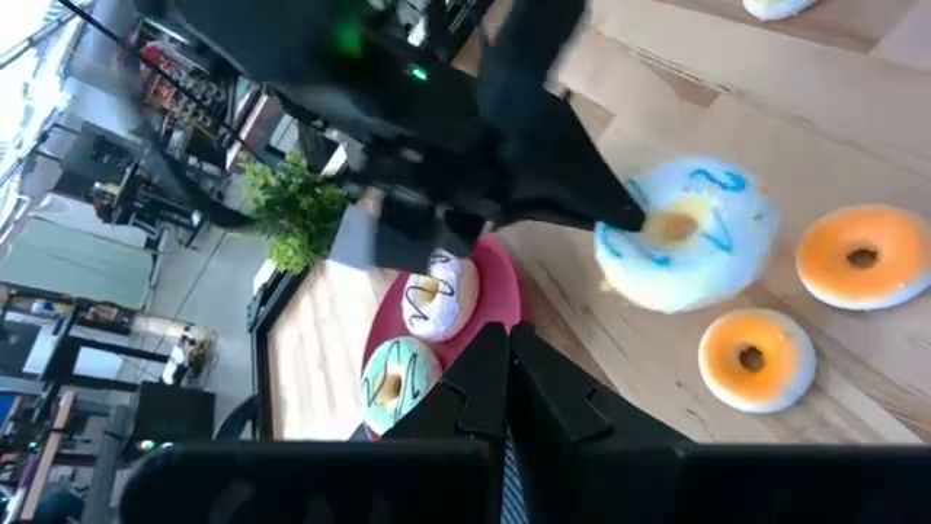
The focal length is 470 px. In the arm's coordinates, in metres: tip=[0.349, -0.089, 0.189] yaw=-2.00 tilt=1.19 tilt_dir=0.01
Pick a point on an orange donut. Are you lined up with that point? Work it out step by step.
Orange donut: at (864, 248)
Going straight down, the gripper lands at: (795, 476)
Gap right in the picture ≈ 0.066 m
Gap up in the picture ≈ 0.082 m
Picture right, in the arm's axes = (cos(yaw), sin(yaw)) = (cos(-2.00), sin(-2.00)) = (-0.416, -0.909)
Picture up, in the arm's axes = (-sin(yaw), cos(yaw)) = (0.909, -0.416)
Move = gap right × picture right + gap up × picture up = 0.066 × (-0.416, -0.909) + 0.082 × (0.909, -0.416) = (0.047, -0.094) m
New position = tip + move = (0.349, -0.089) + (0.047, -0.094) = (0.396, -0.183) m
Length of the move = √(0.047² + (-0.094)²) = 0.105 m
Lined up (within 0.02 m)? 0.105 ≥ 0.02, so no
